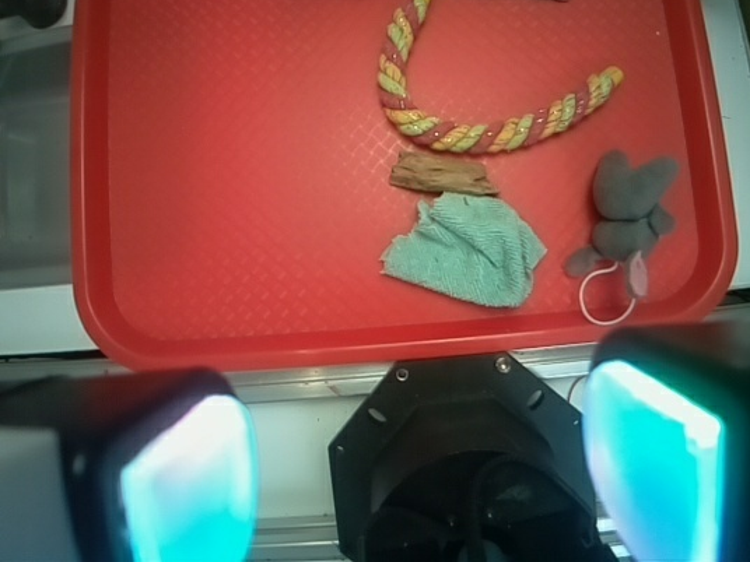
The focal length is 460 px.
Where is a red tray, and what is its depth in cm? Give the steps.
Pixel: (238, 213)
Edges: (73, 145), (717, 102)
Apparent span = √((717 − 73)² + (145 − 102)²) = 645 px
Actual span ≈ 40.5 cm
Distance = focal length × actual span ÷ apparent span = 460 × 40.5 ÷ 645 = 28.9 cm
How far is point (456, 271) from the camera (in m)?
0.276
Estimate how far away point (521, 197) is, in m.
0.290
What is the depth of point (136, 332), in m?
0.277
